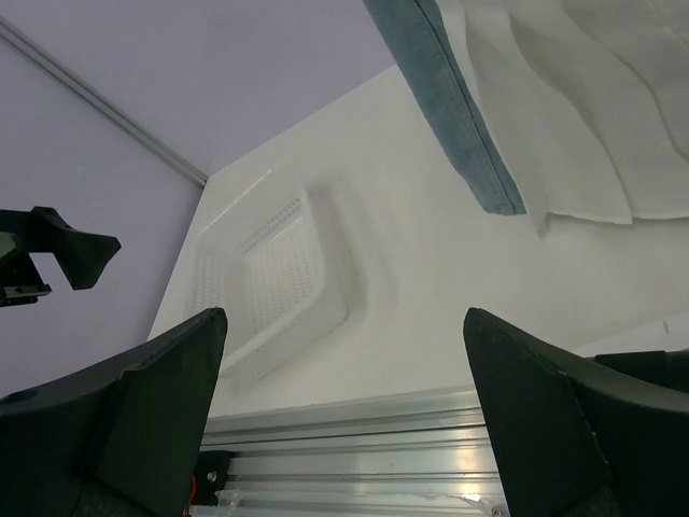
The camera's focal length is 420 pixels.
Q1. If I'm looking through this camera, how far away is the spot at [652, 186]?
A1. Approximately 14.1 in.

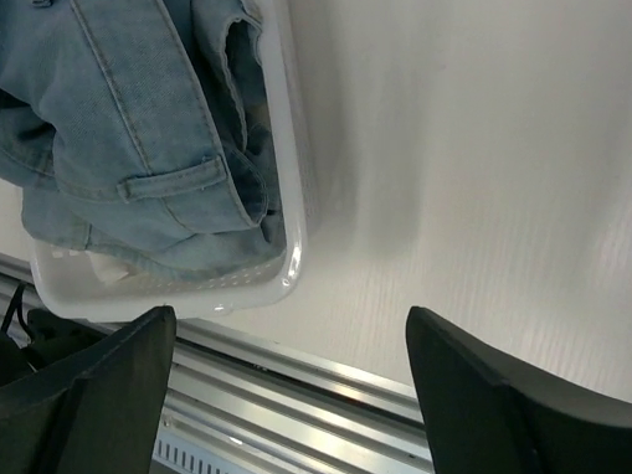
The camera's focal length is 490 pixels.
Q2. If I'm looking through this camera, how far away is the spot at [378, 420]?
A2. Approximately 15.4 in.

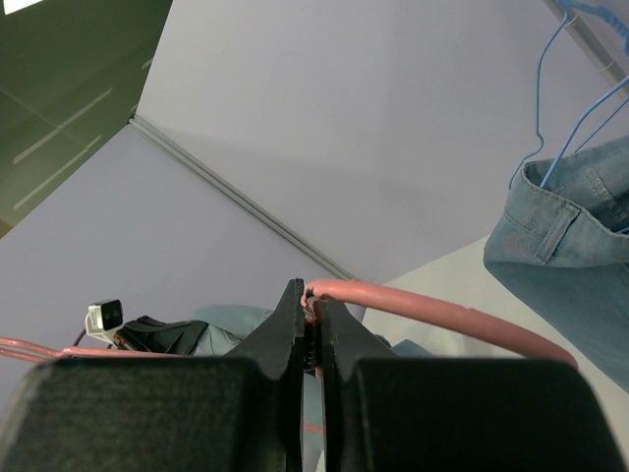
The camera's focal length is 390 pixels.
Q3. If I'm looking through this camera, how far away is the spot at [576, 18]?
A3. Approximately 23.9 in.

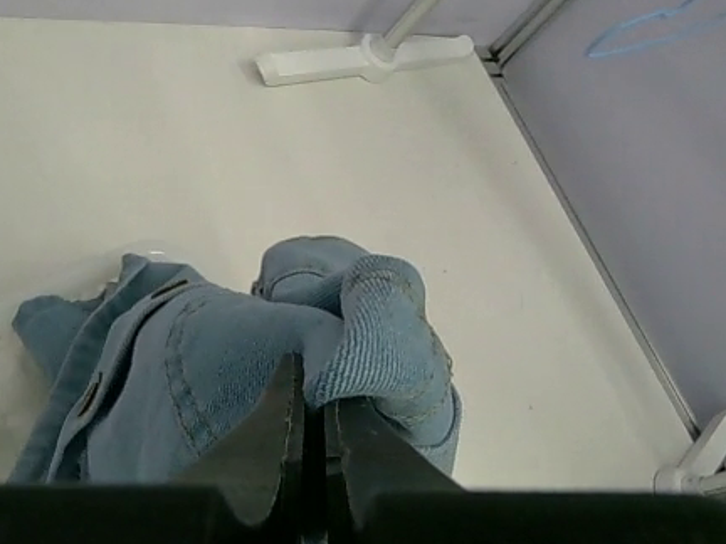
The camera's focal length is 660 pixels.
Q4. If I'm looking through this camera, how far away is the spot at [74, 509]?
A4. Approximately 1.3 in.

